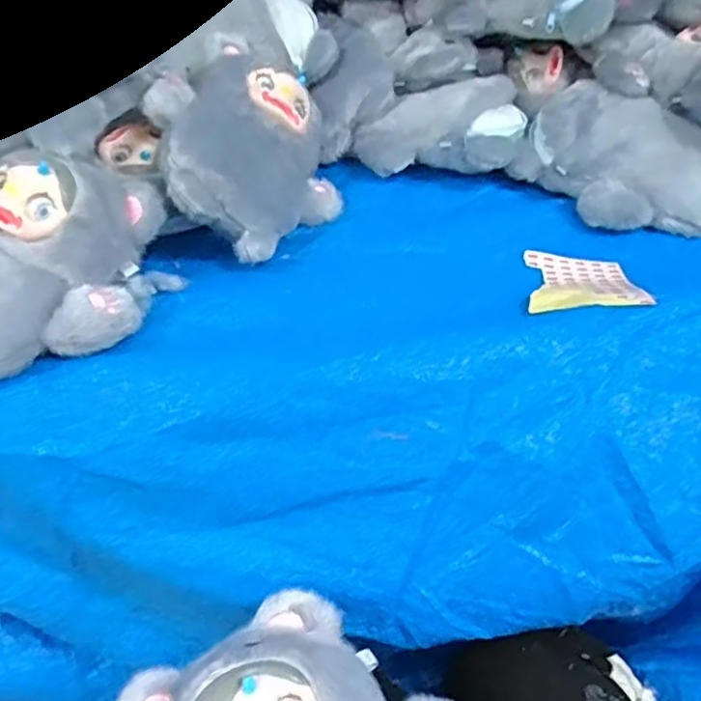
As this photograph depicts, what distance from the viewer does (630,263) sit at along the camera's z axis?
0.505 m

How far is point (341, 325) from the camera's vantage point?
0.418 m

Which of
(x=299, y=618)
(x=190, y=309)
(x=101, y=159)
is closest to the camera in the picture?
(x=299, y=618)

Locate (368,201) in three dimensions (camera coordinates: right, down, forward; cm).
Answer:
(1.5, -12.6, 55.4)

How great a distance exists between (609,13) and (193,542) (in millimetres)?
524

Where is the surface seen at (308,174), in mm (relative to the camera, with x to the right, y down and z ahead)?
(-34, -143, 535)

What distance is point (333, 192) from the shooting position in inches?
21.23

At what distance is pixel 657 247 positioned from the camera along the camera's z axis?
52.1cm

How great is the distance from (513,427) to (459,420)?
33 millimetres

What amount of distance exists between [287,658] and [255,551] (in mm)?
88

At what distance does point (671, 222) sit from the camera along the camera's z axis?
0.536 metres

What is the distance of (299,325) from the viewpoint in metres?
0.421

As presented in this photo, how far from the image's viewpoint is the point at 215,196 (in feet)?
1.434

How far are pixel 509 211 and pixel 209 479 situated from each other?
33.9 centimetres

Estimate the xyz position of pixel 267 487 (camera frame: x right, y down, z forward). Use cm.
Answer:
(-5.0, 8.2, 39.4)

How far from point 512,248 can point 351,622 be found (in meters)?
0.299

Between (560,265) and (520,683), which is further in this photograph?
(560,265)

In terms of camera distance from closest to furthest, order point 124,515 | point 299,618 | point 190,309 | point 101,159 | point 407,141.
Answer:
1. point 299,618
2. point 124,515
3. point 190,309
4. point 101,159
5. point 407,141

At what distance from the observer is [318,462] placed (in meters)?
0.391

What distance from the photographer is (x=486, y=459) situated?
0.394m

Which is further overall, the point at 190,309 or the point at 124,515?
the point at 190,309

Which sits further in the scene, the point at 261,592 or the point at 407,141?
the point at 407,141

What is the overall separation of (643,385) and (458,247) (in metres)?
0.176
